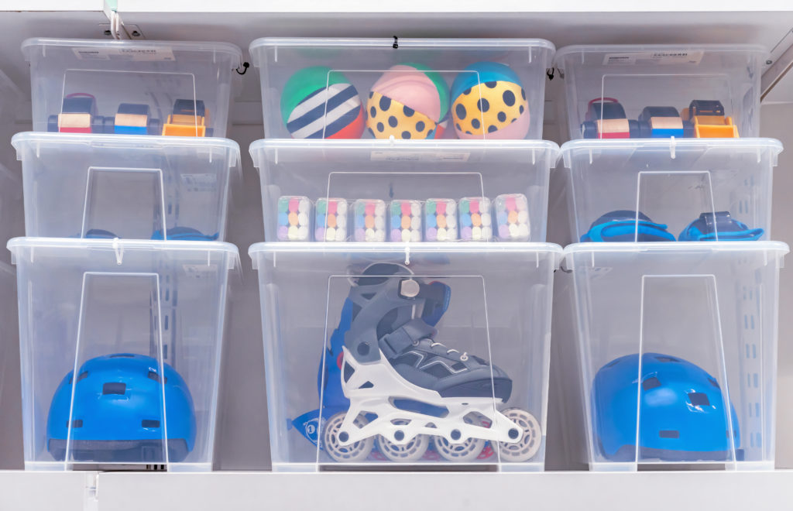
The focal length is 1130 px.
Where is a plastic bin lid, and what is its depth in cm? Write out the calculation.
Location: (405, 248)
Opposite edges: (248, 248), (562, 251)
Size in the image = √((562 - 248)² + (251 - 248)²) = 314 px
Physical size ≈ 40.8 cm
Depth = focal length · physical size / size in the image = 1130 · 40.8 / 314 = 146.8 cm
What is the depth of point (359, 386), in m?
1.457
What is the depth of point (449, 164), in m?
1.523
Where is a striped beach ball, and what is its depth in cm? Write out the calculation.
Location: (321, 105)
Opposite edges: (284, 90), (362, 123)
Size in the image = √((362 - 284)² + (123 - 90)²) = 85 px
Physical size ≈ 11.5 cm
Depth = focal length · physical size / size in the image = 1130 · 11.5 / 85 = 152.9 cm
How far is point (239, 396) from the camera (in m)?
1.712
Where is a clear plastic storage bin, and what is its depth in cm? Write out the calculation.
Location: (405, 352)
Opposite edges: (265, 352), (548, 354)
Size in the image = √((548 - 265)² + (354 - 352)²) = 283 px
Physical size ≈ 37.0 cm
Depth = focal length · physical size / size in the image = 1130 · 37.0 / 283 = 147.7 cm
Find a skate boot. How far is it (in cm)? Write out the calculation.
Location: (417, 382)
Opposite edges: (349, 295), (514, 461)
Size in the image = √((514 - 349)² + (461 - 295)²) = 234 px
Physical size ≈ 30.2 cm
Depth = focal length · physical size / size in the image = 1130 · 30.2 / 234 = 145.8 cm
